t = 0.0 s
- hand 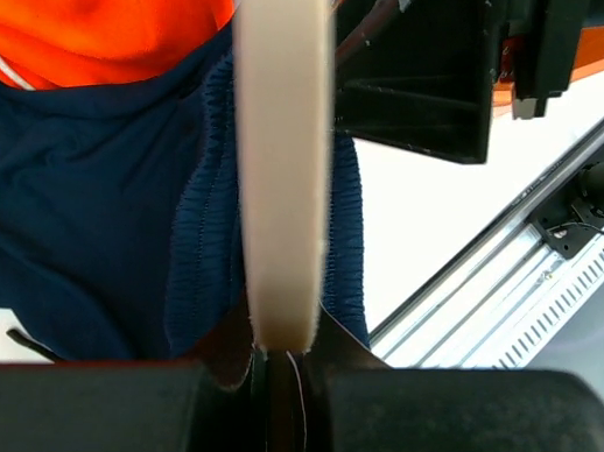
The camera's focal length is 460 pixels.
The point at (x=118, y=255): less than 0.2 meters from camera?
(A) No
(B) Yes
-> A
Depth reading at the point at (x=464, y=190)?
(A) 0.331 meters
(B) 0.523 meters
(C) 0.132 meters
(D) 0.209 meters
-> B
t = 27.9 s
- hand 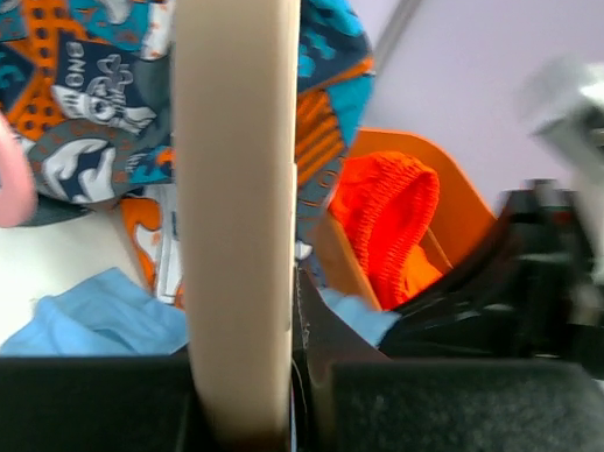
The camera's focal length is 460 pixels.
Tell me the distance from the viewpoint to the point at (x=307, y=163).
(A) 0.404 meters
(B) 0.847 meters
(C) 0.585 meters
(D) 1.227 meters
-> A
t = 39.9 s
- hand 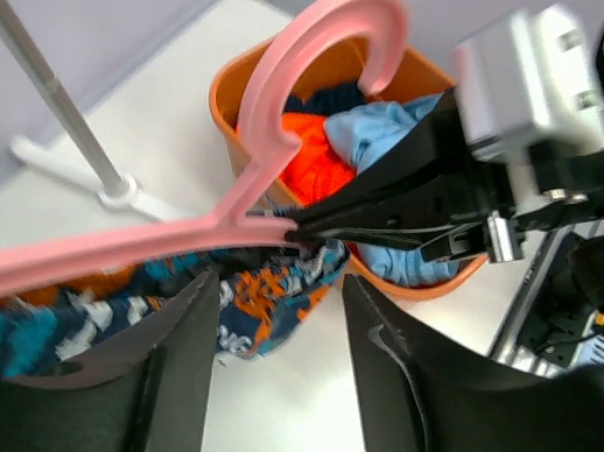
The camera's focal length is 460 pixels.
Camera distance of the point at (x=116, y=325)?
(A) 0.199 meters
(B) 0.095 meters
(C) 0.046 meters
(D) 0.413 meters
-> A
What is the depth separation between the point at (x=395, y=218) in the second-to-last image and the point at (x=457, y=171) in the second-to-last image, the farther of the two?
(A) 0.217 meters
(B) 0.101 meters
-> A
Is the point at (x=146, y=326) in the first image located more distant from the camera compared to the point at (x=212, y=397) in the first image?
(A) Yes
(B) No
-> A
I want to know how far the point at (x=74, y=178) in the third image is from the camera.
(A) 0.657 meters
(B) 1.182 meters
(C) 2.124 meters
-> A
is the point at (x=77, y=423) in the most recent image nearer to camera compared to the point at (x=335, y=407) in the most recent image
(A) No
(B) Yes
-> B
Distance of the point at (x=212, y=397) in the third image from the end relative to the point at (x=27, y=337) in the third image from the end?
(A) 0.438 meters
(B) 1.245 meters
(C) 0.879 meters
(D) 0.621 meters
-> A
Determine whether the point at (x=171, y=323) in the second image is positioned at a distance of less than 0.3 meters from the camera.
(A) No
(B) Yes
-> A
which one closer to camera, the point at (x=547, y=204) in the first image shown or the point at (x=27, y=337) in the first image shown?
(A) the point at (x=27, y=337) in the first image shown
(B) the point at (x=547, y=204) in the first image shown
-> A
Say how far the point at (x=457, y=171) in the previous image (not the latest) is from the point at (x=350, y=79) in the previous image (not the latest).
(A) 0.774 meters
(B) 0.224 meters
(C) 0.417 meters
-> C
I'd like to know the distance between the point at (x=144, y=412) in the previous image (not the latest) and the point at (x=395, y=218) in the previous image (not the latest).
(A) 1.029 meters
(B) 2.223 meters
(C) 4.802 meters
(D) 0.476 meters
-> D
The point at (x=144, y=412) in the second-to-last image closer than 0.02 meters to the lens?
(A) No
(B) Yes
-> A
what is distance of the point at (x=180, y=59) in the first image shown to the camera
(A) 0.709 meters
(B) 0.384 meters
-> B
